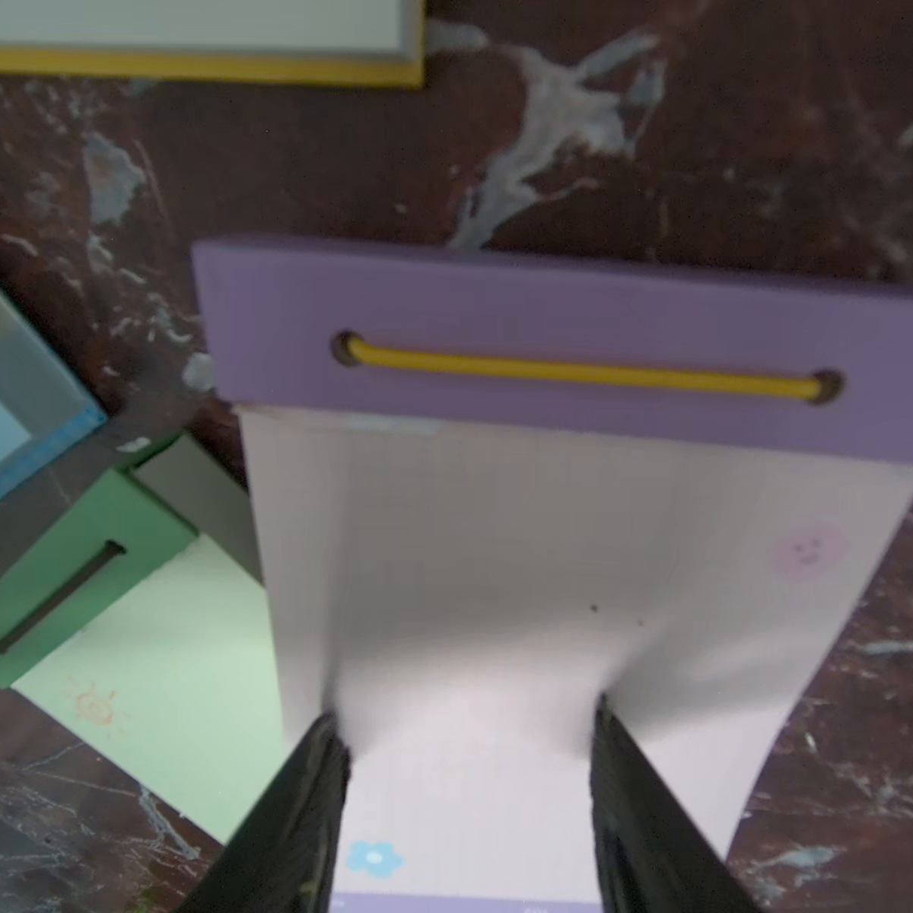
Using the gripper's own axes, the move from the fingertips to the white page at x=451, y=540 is 0.2 cm to the left, 3.9 cm up and 0.4 cm forward.
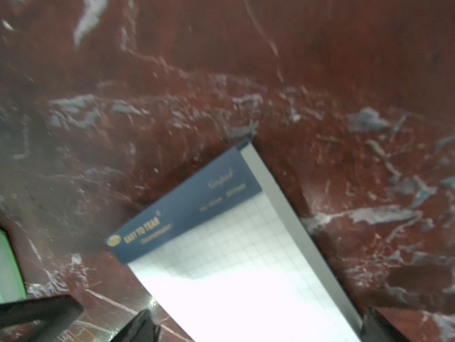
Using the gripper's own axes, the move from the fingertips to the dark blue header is 1.2 cm to the left, 5.3 cm up and 0.9 cm forward.
